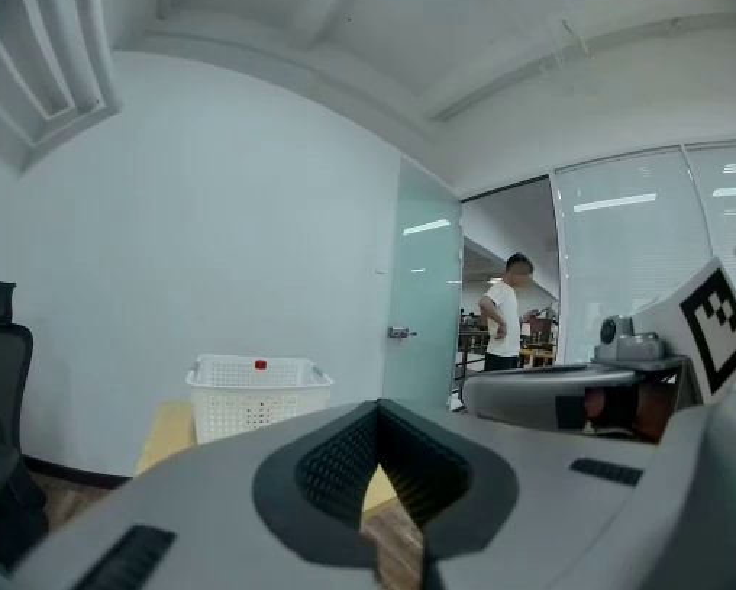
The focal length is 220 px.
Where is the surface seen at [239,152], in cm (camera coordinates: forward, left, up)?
(103.3, 74.5, 81.3)

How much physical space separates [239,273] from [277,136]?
2.913 feet

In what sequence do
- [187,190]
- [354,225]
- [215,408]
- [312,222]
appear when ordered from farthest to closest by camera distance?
[354,225]
[312,222]
[187,190]
[215,408]

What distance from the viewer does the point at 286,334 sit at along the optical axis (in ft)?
3.965

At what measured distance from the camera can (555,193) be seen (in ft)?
4.578

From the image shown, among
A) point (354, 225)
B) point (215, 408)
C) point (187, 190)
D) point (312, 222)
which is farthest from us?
point (354, 225)

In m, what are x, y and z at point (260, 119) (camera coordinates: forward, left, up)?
(1.078, 0.687, 1.094)

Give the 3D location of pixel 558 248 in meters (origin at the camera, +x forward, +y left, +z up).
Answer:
(1.391, -1.524, 0.370)

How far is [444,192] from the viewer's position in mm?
1975

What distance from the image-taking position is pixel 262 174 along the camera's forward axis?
1.120 metres

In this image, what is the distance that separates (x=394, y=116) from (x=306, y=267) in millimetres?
1965

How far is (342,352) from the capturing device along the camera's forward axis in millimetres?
1419

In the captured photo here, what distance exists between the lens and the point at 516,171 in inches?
67.21

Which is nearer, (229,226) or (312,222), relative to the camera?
(229,226)

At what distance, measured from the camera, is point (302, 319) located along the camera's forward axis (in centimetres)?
126.8

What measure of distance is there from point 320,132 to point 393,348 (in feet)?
5.413

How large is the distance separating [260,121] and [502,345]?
8.183 ft

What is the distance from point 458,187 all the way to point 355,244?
5.133 feet

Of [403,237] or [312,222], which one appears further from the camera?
[403,237]

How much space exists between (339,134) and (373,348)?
161.5 centimetres

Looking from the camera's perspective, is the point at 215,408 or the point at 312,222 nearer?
the point at 215,408

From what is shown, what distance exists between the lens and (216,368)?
0.620 metres

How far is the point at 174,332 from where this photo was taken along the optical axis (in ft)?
2.862
